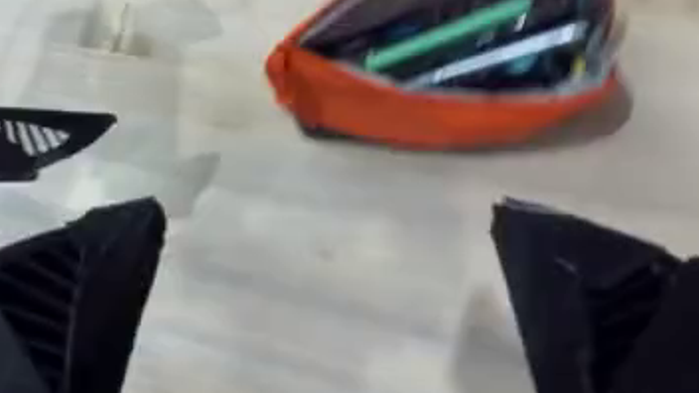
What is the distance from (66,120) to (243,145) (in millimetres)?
153

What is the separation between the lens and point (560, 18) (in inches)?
17.46

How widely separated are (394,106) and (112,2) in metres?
0.32

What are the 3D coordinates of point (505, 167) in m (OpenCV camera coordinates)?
(0.103, -0.019, 0.486)

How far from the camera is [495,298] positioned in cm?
47.3

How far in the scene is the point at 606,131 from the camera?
18.53 inches

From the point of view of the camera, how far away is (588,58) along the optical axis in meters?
0.45

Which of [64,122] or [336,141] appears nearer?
[64,122]

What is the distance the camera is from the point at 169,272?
55.2cm

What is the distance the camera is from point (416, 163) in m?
0.51

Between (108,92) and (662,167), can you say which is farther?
(108,92)

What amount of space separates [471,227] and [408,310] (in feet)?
0.23

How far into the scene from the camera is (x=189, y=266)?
547 millimetres

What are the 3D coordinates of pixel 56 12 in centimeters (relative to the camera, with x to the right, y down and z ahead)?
(-26.2, -16.5, 63.5)

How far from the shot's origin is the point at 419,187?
1.647 ft

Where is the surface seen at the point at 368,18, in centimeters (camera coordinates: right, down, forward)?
(1.2, -11.4, 46.2)

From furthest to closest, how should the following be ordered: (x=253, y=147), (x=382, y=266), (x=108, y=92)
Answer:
(x=108, y=92) → (x=253, y=147) → (x=382, y=266)

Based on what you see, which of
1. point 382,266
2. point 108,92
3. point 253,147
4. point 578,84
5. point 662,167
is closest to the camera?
point 578,84

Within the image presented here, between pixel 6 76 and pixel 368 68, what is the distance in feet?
1.17

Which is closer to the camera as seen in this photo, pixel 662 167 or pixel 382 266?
pixel 662 167

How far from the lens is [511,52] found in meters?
0.45

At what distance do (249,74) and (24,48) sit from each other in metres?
0.23
